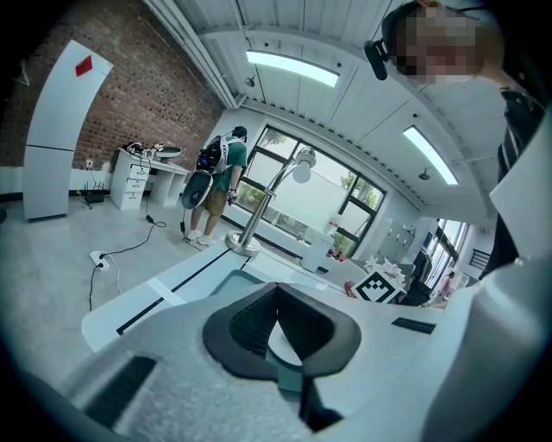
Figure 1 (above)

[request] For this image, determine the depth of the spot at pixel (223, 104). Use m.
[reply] Approximately 2.50 metres.
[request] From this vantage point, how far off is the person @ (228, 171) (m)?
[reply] 1.50 metres, roughly.
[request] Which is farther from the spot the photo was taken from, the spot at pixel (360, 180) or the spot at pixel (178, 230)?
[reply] It's the spot at pixel (360, 180).
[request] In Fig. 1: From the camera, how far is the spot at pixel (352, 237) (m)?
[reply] About 3.08 metres.
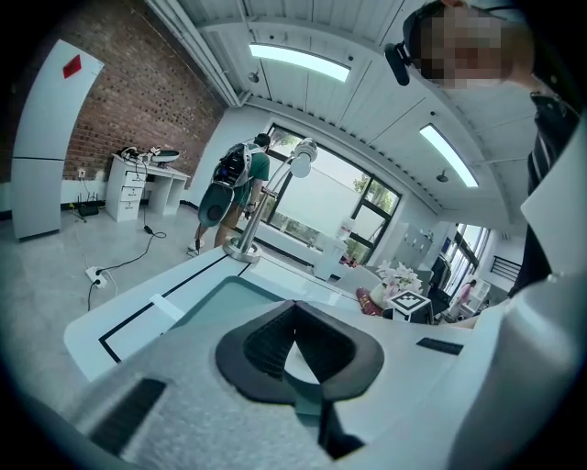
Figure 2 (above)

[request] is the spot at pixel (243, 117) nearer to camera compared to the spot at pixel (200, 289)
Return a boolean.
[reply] false
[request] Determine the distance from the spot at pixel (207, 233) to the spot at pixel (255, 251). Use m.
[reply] approx 2.20 metres
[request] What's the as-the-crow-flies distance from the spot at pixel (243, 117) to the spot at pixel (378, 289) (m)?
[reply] It comes to 3.77 metres.
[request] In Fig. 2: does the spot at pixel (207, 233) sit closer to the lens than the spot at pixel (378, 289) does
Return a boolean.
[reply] false
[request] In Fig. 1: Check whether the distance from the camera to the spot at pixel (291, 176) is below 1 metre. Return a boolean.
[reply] false
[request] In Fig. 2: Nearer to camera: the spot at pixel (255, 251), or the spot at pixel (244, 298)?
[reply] The spot at pixel (244, 298) is closest.
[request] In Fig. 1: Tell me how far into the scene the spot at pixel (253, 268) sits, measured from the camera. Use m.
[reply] The spot at pixel (253, 268) sits about 0.42 metres away.
